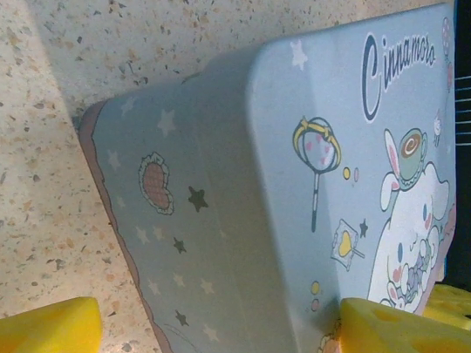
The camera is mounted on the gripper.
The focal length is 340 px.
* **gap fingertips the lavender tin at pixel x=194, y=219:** 2.9 centimeters
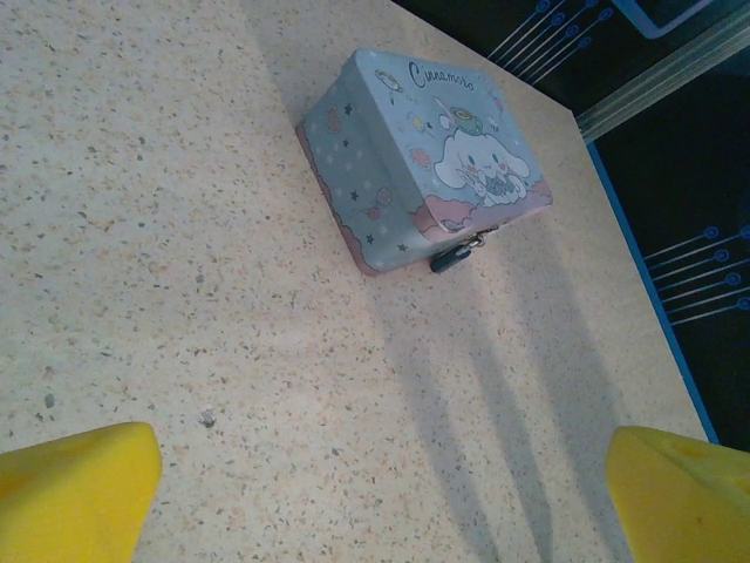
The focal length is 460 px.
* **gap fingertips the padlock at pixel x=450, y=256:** 26.7 centimeters
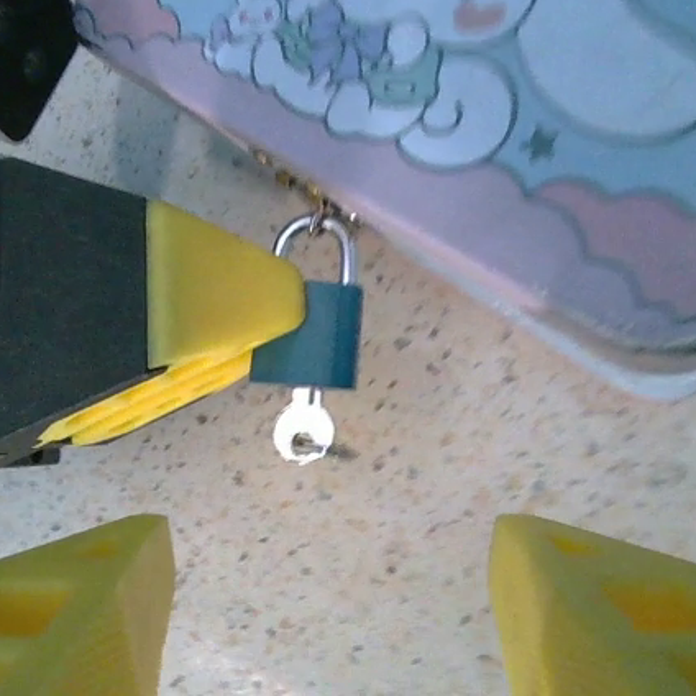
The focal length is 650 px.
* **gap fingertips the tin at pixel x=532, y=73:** 8.2 centimeters
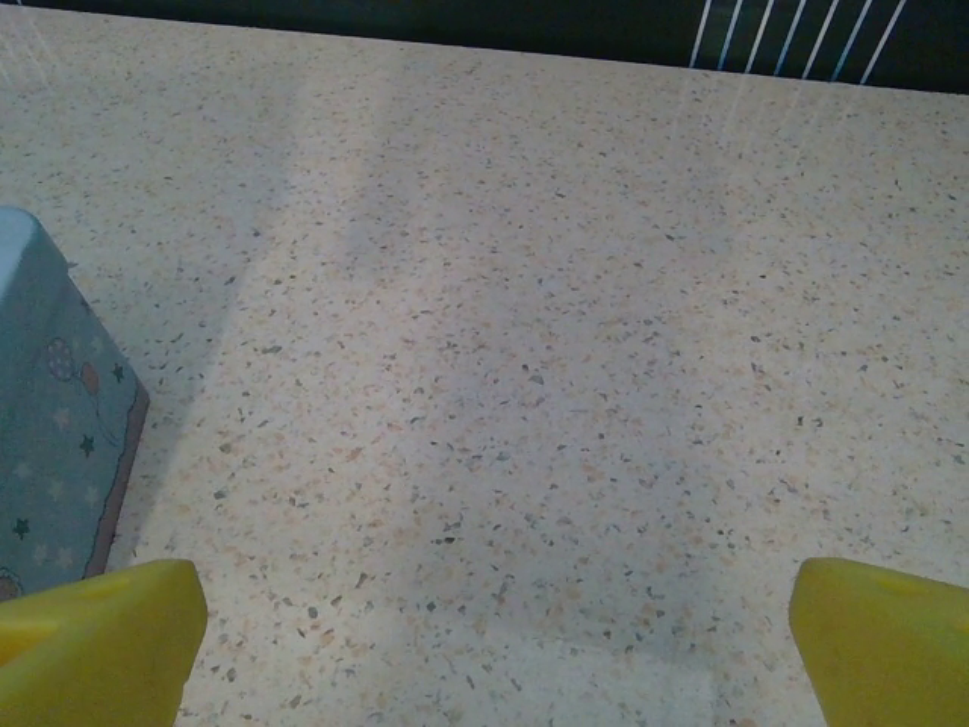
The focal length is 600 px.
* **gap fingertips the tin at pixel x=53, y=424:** 13.1 centimeters
